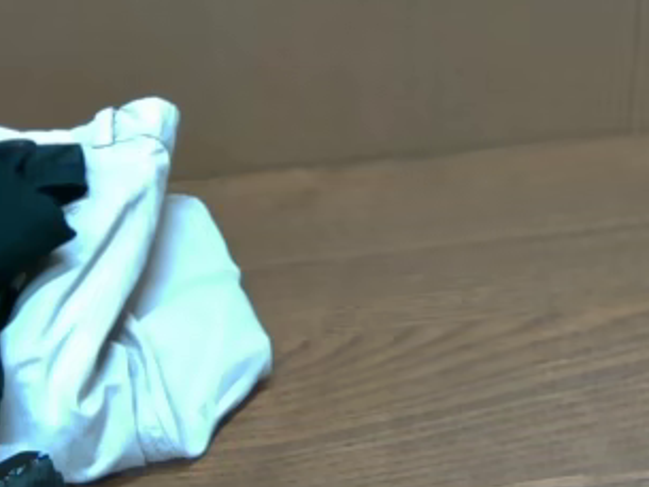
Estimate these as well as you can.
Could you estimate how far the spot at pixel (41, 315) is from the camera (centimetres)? 33.2 cm
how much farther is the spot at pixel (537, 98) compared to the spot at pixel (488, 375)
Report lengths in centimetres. 23.3 cm
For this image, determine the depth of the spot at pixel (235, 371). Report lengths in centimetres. 36.1 cm
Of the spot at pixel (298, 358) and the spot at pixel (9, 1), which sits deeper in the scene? the spot at pixel (9, 1)
